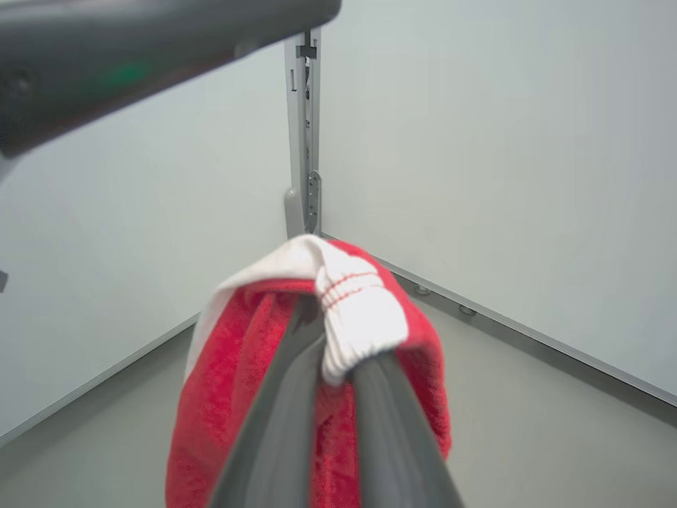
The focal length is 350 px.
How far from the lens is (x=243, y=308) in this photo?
10.4cm

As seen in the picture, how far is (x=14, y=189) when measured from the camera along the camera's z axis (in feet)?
1.151

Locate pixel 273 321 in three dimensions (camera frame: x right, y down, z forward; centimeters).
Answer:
(-1.8, 1.9, 9.7)

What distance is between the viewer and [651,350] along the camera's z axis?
53.2 cm

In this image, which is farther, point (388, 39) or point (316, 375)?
point (388, 39)

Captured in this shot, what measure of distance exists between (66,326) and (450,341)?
66.3 cm

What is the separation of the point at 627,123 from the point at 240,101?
1.742ft

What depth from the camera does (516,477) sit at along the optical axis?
0.507m

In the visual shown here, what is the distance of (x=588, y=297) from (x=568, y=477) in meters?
0.271

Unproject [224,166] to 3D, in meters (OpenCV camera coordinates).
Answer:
(-0.186, -0.142, 0.556)

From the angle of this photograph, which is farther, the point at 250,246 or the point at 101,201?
the point at 250,246

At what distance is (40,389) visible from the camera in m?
0.456

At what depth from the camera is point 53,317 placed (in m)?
0.435

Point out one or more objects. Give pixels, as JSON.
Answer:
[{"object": "clothing", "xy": [238, 381]}]

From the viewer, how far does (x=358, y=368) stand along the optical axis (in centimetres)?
7.1

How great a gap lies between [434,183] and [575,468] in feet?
1.633

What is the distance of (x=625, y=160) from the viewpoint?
17.92 inches

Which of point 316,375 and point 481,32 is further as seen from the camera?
point 481,32
